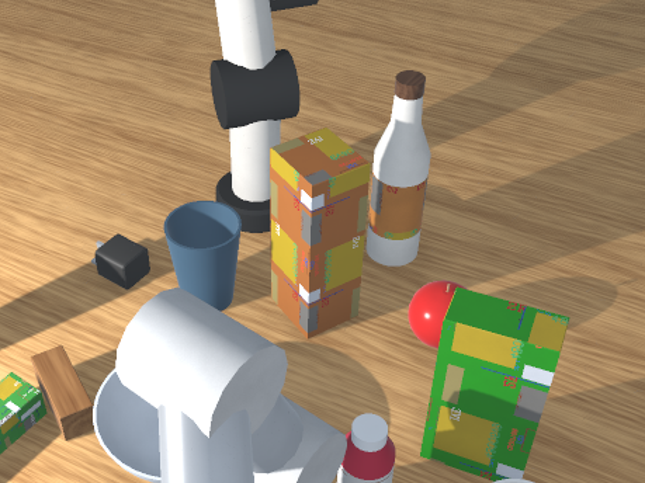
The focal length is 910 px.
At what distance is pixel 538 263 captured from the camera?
108.3 cm

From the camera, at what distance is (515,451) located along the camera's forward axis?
817 mm

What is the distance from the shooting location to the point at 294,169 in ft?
2.829

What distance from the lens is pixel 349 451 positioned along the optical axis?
77.5cm

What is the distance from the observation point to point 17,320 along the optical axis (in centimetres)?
98.3

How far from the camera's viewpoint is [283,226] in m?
0.928

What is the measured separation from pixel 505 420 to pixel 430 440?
82 mm

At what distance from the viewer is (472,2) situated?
157.4cm

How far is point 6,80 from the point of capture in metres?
1.363

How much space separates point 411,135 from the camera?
38.10 inches

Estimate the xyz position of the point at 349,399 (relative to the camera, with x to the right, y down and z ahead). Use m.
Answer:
(0.026, 0.158, 0.919)

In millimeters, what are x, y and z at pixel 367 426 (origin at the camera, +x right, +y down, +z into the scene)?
(37, 155, 770)

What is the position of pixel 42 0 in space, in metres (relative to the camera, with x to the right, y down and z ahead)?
(-0.488, -0.422, 1.565)
